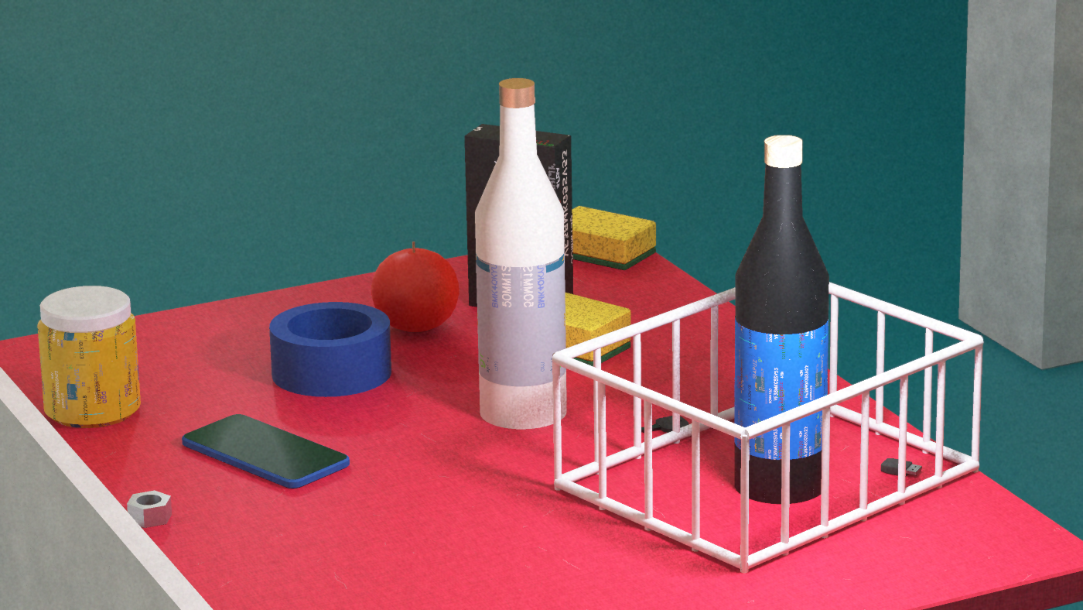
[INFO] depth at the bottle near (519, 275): 2.9 metres.
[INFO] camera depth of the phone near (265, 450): 2.9 metres.
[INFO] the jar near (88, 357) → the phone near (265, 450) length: 0.2 metres.
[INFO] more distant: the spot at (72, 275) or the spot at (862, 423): The spot at (72, 275).
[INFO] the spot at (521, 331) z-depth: 2.9 metres.
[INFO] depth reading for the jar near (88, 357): 2.9 metres.
